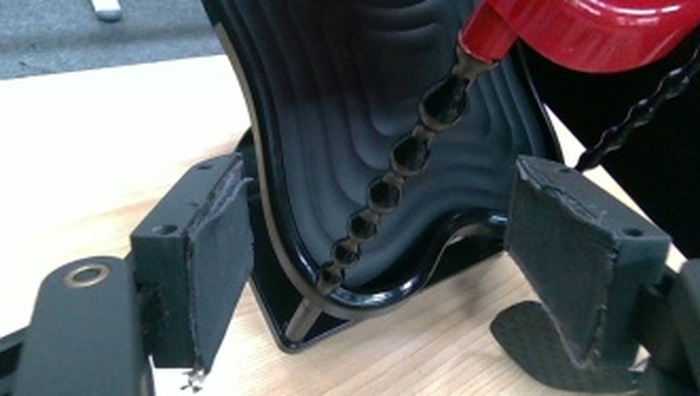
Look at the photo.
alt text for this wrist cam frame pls An open two-finger gripper hovers over a light wooden table, facing a glossy dark object with a wavy edge.
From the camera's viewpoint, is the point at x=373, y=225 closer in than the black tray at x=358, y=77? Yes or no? yes
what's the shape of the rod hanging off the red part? Long and thin with bead-like bulges
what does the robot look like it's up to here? It seems to be moving its open gripper in to grasp something on the table, though the exact goal isn't clear.
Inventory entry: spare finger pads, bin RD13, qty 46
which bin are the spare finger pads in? The spare finger pads are in bin RD13.
